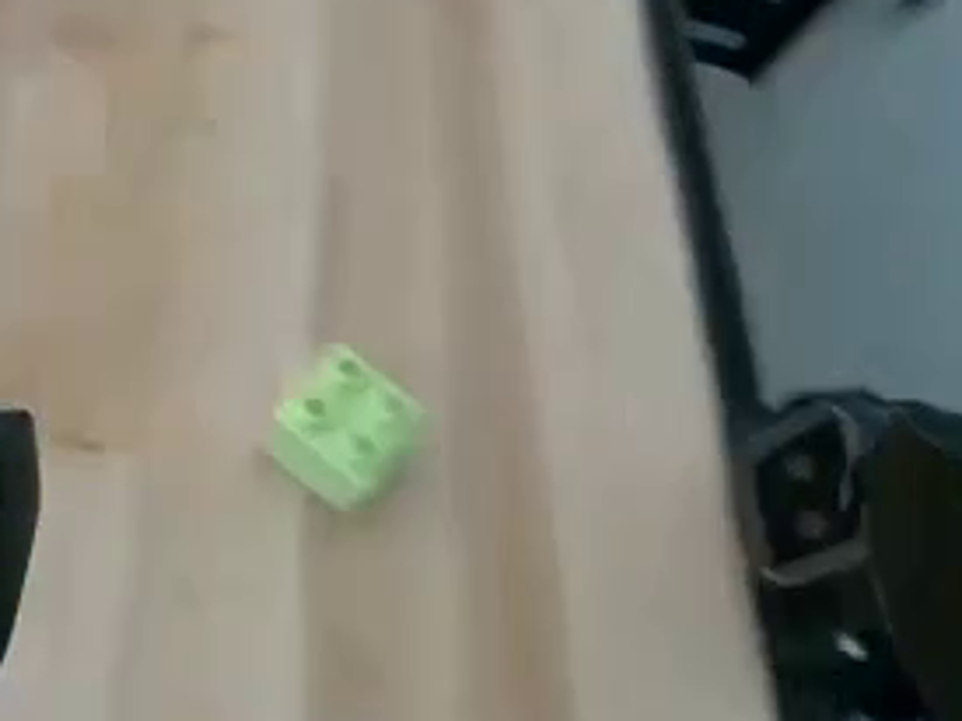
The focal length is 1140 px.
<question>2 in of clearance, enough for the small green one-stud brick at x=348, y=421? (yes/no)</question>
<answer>Yes.</answer>
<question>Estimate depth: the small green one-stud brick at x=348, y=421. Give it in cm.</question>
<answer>30.2 cm.</answer>
